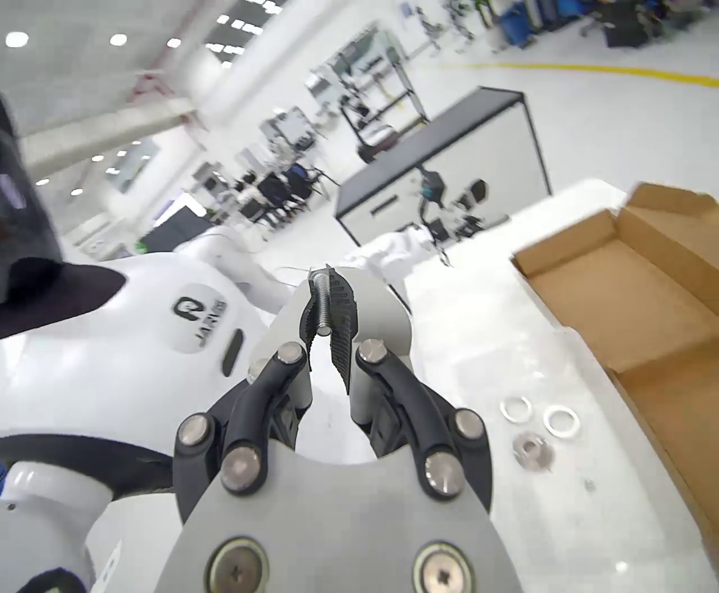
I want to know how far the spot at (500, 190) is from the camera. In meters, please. Approx. 1.001 m.
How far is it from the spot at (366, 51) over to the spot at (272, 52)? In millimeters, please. Approx. 1990 mm.
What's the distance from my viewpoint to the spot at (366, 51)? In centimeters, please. Approx. 465.2 cm.
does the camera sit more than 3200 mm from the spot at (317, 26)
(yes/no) Yes.
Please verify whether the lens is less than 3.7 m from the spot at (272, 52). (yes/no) No.
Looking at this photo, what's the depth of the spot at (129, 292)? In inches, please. Approx. 11.9 in.
